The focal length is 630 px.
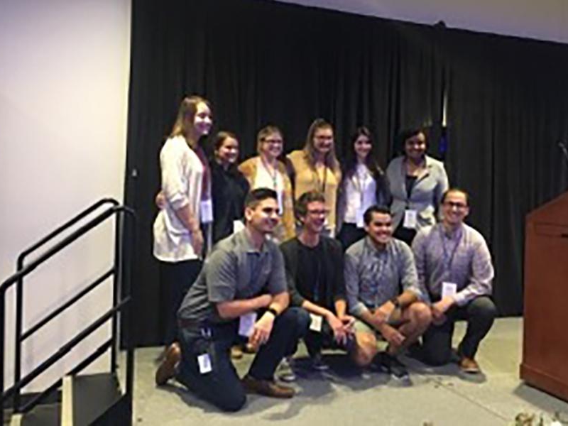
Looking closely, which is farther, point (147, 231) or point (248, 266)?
point (147, 231)

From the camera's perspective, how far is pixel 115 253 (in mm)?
3316

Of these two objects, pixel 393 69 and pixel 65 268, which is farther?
pixel 393 69

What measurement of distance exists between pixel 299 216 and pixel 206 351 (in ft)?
3.30

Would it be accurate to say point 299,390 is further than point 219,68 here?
No

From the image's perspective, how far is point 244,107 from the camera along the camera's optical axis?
14.3 ft

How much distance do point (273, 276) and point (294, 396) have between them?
63 cm

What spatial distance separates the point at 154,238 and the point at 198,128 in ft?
2.36

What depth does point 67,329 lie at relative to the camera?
133 inches

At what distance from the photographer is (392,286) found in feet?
12.3

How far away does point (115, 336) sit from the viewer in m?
3.08

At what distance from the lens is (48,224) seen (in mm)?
3316

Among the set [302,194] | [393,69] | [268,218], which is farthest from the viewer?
[393,69]

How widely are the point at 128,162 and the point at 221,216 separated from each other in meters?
0.67

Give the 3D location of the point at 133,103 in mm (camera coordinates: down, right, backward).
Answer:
(-675, -929, -3908)

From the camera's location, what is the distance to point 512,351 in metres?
4.27

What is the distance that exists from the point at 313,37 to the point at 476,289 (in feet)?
6.85

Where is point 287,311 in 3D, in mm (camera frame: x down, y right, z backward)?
(508, 20, -3273)

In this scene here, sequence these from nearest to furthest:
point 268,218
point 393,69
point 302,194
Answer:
1. point 268,218
2. point 302,194
3. point 393,69

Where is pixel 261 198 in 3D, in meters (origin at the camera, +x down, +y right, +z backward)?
(-0.07, -0.11, -3.19)

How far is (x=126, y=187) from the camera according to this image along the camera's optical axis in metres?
3.89

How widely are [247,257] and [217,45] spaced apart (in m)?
1.74

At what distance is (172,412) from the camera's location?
3.03 m
